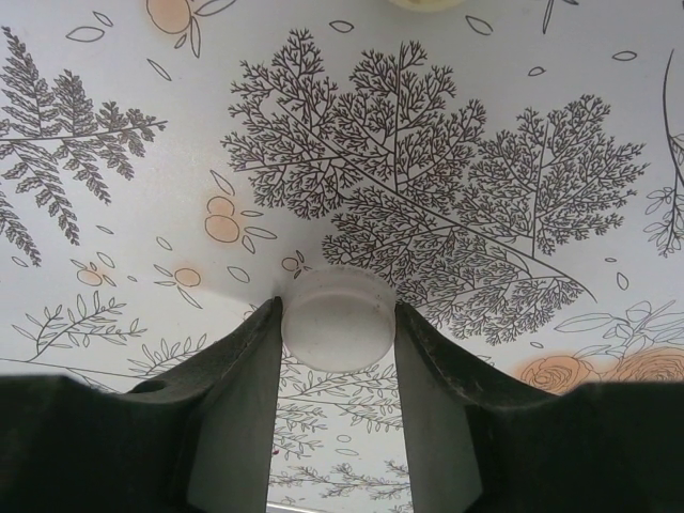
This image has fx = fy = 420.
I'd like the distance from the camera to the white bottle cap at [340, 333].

13.9 cm

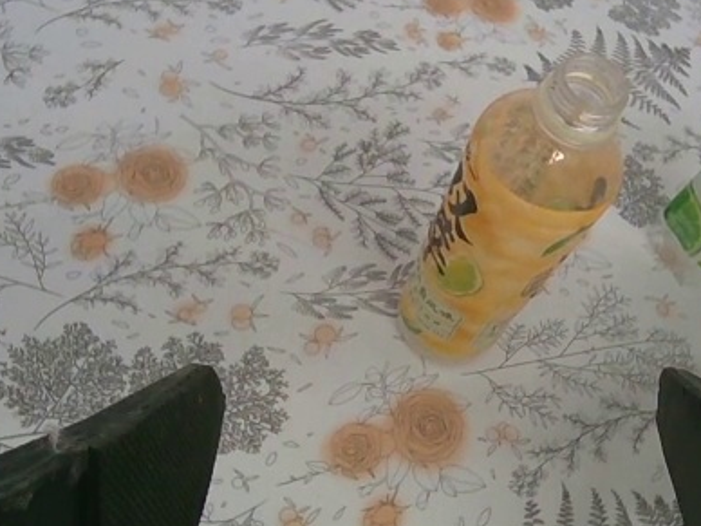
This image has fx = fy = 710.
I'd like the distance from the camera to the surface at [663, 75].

54.5 cm

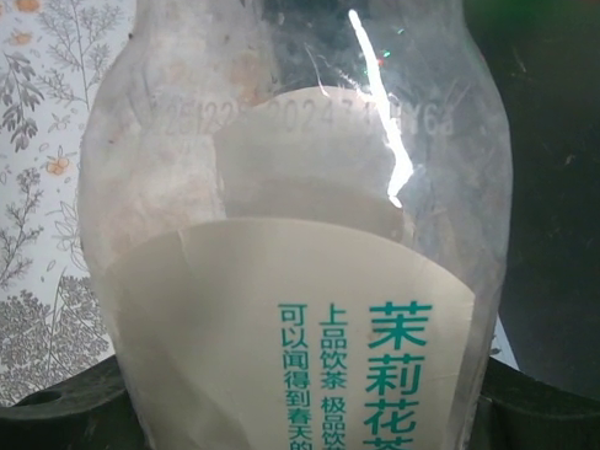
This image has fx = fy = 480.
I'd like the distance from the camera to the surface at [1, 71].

42.2 cm

